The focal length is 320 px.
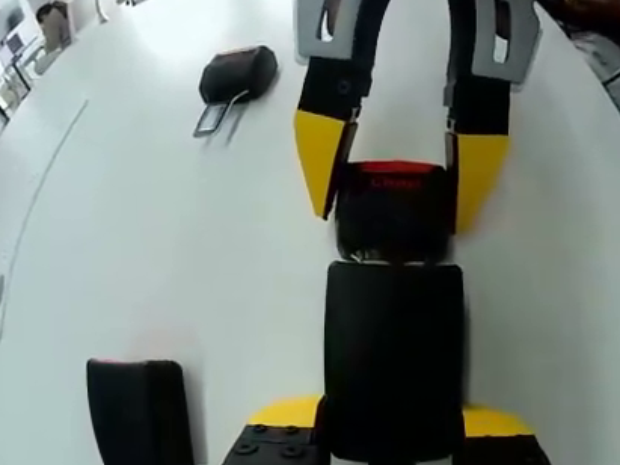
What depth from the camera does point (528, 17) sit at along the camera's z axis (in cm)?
8.1

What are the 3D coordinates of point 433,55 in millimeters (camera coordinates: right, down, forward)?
(86, -137, 204)

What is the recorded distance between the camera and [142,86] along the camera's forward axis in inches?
10.35

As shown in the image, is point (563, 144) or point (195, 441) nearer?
point (195, 441)

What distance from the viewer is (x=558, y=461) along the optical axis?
3.17 inches

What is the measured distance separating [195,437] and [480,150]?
0.176 metres

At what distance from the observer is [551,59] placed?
0.623 feet

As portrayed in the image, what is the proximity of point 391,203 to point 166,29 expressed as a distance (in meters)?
0.407

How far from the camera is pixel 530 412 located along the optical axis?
9.5 cm

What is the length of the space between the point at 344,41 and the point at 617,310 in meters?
0.181

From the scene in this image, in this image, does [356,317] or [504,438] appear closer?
[504,438]

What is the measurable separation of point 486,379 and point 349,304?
0.069m

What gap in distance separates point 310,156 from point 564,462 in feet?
0.585

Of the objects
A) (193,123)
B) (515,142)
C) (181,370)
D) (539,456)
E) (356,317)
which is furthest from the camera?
(193,123)

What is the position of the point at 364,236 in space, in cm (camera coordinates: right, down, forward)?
(2.2, 0.2, 12.7)

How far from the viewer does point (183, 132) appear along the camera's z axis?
0.687ft

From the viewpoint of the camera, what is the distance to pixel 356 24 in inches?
4.05

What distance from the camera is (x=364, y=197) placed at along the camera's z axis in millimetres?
130

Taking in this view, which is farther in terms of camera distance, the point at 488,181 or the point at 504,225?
the point at 504,225

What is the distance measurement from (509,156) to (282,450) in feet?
0.584

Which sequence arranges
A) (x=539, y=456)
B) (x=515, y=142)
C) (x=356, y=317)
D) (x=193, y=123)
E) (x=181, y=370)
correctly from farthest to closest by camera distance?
(x=193, y=123) > (x=515, y=142) > (x=181, y=370) > (x=356, y=317) > (x=539, y=456)

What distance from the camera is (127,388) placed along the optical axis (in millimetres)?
106

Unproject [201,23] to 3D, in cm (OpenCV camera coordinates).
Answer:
(-14.7, -24.7, 31.2)
